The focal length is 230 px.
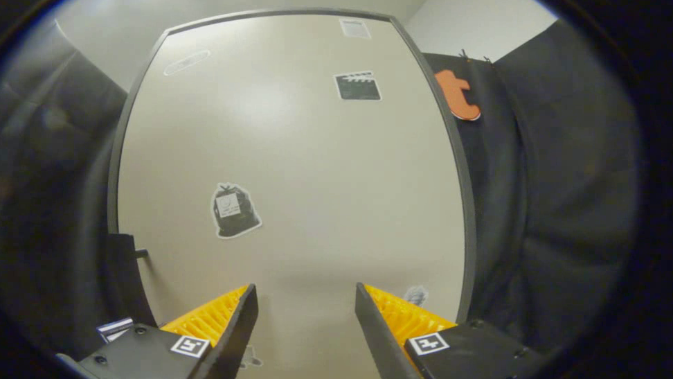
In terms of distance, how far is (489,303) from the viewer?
61.1 cm

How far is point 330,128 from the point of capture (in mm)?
180

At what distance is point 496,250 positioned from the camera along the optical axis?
24.85 inches

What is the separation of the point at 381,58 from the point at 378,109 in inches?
3.53

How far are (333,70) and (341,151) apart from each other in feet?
0.33

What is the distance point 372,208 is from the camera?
0.17m

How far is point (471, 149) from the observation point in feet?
2.26

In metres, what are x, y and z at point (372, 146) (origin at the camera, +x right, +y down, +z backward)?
(0.031, -0.041, -0.186)

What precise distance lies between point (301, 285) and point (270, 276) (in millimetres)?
24

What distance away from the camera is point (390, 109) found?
0.20 meters

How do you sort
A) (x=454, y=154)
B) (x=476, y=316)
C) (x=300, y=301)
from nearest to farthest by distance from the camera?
1. (x=300, y=301)
2. (x=454, y=154)
3. (x=476, y=316)

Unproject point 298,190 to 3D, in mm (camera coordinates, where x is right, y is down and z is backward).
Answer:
(-28, 1, -164)

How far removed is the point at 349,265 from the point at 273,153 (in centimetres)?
11.3

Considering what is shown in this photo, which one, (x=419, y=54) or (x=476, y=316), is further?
(x=476, y=316)

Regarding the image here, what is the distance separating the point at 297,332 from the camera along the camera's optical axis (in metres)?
0.14

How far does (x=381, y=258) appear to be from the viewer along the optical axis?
0.17 m

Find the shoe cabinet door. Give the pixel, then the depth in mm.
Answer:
(293, 201), 162 mm

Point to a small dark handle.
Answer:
[140, 253]

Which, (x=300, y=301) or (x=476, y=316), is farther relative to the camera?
(x=476, y=316)
